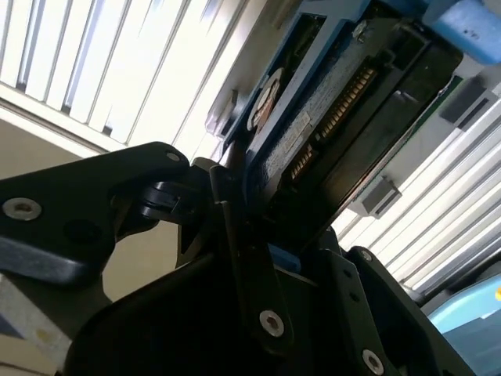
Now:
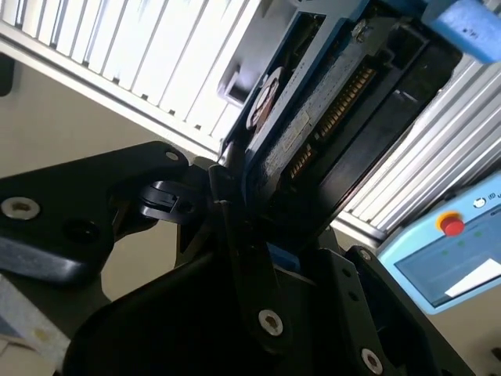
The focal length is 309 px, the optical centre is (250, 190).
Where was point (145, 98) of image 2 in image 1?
[109, 133]
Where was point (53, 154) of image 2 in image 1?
hidden
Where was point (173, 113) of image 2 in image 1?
hidden
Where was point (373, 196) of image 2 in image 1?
[411, 252]
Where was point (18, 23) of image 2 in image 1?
out of view
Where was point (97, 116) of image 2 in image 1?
hidden
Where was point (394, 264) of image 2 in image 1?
hidden
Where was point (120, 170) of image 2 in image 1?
on the gripper
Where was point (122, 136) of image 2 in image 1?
hidden
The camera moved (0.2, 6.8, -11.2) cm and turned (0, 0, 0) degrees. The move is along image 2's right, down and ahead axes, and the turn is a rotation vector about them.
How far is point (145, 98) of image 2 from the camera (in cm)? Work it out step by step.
Same point in image 1: (109, 133)
Lens distortion: small
Corrected for the turn = (109, 133) rotated by (0, 0, 0) degrees = (109, 133)
Shift in x = 109 - 145 = -36 px
Pixels from centre = 109 - 250 = -141 px
Depth = (focal length * move right - pixels from centre * move ahead) / shift = (309 * 0.2 - (-141) * (-11.2)) / (-36) = (61.8 - 1579.2) / (-36) = -1517.4 / (-36) = 42.2 cm
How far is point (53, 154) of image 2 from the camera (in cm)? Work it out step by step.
Same point in image 1: hidden, so can't triangulate
Depth: about 133.7 cm
